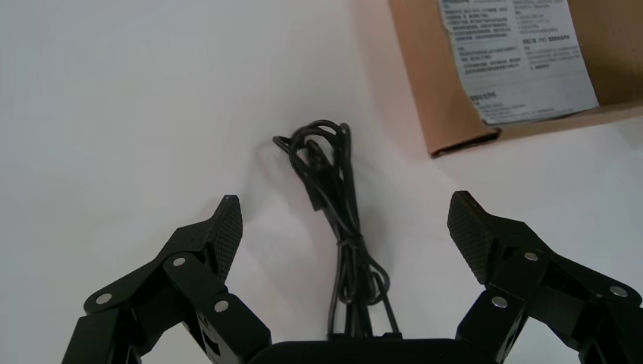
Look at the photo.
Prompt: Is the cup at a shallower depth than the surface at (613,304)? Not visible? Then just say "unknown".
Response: unknown

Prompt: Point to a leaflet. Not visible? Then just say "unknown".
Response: (515,53)

